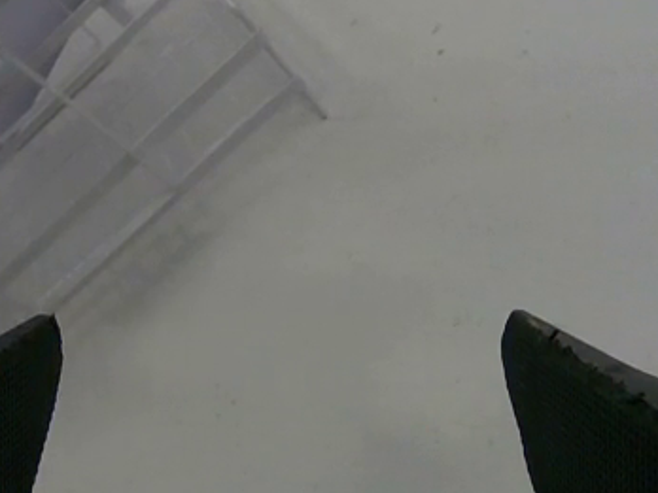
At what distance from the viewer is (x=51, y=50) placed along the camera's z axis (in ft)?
2.45

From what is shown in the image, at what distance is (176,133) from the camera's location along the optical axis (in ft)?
2.28

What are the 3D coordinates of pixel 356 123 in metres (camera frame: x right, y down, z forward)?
(0.021, -0.097, 0.586)

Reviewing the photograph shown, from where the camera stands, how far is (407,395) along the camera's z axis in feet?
1.49

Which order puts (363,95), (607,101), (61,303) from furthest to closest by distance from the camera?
(61,303)
(363,95)
(607,101)

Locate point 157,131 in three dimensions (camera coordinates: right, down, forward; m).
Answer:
(-0.130, -0.087, 0.555)

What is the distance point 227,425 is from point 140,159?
0.21m

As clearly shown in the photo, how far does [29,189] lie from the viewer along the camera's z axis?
79.4cm

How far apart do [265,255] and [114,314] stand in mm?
155

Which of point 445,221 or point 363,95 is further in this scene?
point 363,95

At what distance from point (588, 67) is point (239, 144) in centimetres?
28.5

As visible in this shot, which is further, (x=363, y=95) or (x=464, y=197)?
(x=363, y=95)

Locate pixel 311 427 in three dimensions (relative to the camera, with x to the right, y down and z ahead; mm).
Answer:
(-12, 115, 478)

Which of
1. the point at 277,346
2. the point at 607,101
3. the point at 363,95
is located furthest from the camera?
the point at 363,95

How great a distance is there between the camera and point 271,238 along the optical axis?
57.6 cm

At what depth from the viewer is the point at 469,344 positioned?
450 mm

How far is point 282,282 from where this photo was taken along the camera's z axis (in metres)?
0.55

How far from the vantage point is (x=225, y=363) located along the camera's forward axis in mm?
539

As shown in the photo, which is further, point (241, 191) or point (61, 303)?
point (61, 303)

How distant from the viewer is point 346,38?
0.64 m

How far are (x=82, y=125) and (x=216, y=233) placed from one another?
0.922 ft

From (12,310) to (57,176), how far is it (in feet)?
0.52

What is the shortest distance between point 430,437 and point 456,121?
0.739ft
